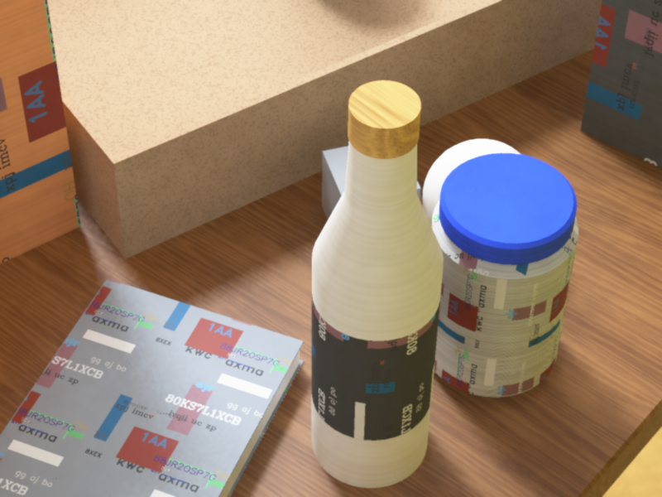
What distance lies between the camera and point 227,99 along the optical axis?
1005mm

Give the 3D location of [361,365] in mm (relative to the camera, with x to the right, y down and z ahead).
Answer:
(14, 54, 737)

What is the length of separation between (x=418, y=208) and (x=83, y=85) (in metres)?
0.380

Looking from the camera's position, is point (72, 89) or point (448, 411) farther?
point (72, 89)

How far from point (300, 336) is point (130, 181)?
0.415 feet

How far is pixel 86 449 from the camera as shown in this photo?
2.625 feet

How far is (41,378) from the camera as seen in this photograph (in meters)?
0.831

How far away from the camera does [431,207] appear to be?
2.915 feet

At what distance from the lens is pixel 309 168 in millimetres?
958

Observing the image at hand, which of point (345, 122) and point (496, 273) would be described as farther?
point (345, 122)

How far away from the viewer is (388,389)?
2.460ft

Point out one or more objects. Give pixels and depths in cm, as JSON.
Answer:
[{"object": "bottle", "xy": [376, 301], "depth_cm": 70.5}]

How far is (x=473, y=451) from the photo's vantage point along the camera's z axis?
0.823m

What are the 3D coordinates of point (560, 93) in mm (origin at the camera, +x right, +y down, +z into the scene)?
(147, -99, 1017)

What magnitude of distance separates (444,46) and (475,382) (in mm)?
228

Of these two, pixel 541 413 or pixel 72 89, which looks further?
pixel 72 89

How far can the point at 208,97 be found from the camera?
1.006 metres

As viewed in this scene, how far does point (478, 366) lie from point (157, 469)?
0.172m
